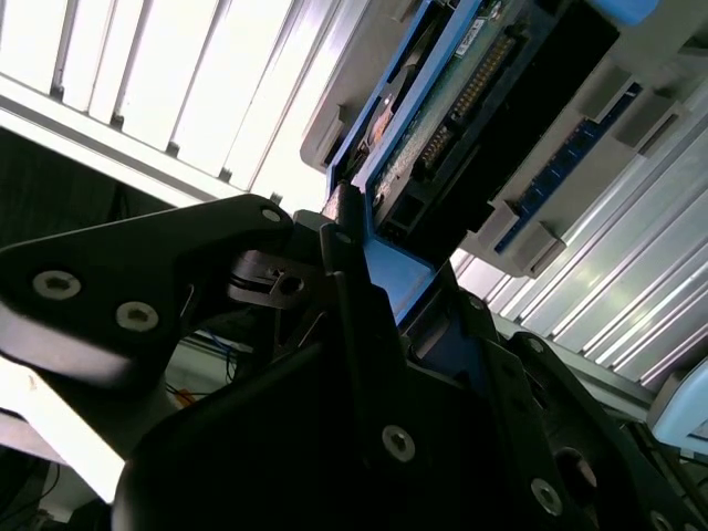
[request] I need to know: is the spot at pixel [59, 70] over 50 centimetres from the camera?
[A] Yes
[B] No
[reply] B
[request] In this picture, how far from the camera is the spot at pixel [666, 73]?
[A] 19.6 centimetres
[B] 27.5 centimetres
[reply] B
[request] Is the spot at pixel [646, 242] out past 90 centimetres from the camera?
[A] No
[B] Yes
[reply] A
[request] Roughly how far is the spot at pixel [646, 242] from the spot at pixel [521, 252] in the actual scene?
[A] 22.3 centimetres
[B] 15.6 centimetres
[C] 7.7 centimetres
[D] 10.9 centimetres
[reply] D
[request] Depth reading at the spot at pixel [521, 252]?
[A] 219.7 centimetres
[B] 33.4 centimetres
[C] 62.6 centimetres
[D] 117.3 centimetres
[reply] B
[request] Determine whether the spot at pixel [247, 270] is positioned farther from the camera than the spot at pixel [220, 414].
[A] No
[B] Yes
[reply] B
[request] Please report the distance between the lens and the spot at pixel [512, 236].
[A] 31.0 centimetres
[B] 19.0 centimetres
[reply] A
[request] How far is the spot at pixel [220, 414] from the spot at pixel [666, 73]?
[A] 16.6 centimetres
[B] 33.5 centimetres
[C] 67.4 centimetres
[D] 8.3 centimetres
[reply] B
